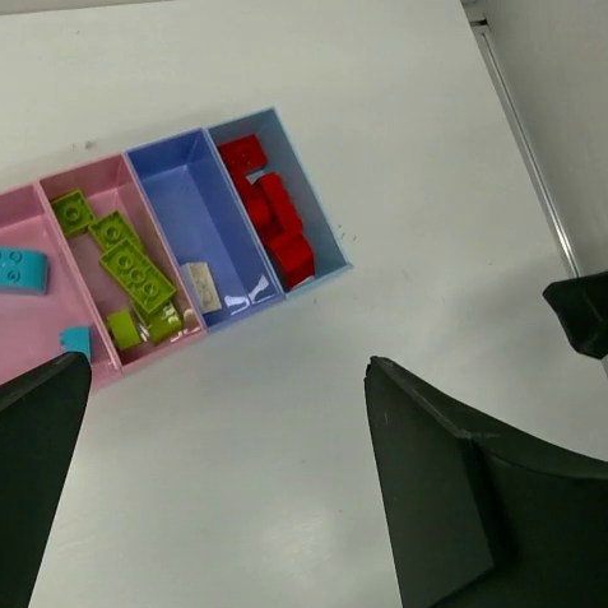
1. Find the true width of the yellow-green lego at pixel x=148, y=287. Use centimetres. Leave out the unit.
3.4
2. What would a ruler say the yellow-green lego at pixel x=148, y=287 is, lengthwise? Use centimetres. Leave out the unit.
6.8
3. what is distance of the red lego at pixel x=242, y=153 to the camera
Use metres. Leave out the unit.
0.493
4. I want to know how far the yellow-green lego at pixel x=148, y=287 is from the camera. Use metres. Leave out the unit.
0.435
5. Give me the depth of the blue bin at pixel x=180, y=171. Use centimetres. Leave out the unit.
49.7
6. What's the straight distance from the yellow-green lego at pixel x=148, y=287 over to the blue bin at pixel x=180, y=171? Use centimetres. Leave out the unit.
13.5
